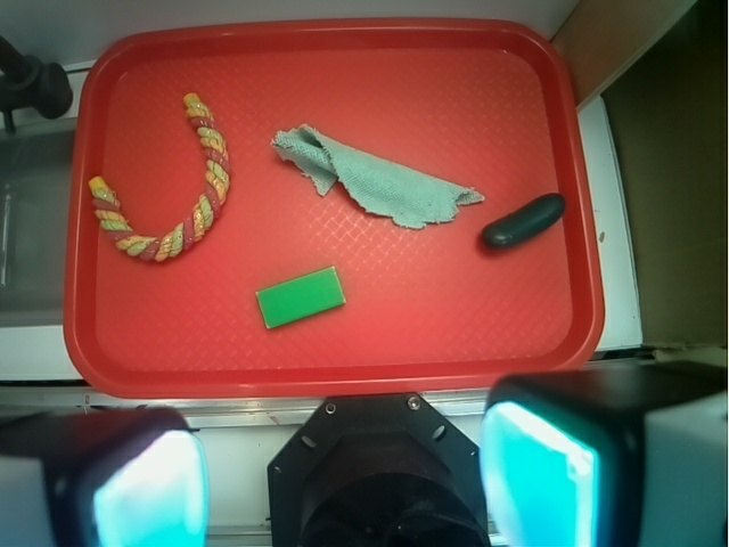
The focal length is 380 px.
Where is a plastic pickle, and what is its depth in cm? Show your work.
Position in the image: (523, 222)
Edges: (518, 210), (533, 237)
Size in the image = √((533 − 518)² + (237 − 210)²) = 31 px
True size ≈ 2.4 cm
Depth = focal length × true size ÷ size in the image = 380 × 2.4 ÷ 31 = 29.4 cm
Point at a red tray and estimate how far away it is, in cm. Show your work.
Position in the image: (342, 376)
Edges: (69, 214), (588, 201)
Size in the image = √((588 − 69)² + (214 − 201)²) = 519 px
True size ≈ 40.7 cm
Depth = focal length × true size ÷ size in the image = 380 × 40.7 ÷ 519 = 29.8 cm
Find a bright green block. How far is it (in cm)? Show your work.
Position in the image: (300, 296)
Edges: (261, 311), (340, 285)
Size in the image = √((340 − 261)² + (311 − 285)²) = 83 px
True size ≈ 6.2 cm
Depth = focal length × true size ÷ size in the image = 380 × 6.2 ÷ 83 = 28.4 cm
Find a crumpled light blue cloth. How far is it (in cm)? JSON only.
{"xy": [382, 182], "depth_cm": 29.0}
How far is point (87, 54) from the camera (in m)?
0.298
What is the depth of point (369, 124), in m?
0.303
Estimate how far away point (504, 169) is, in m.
0.305
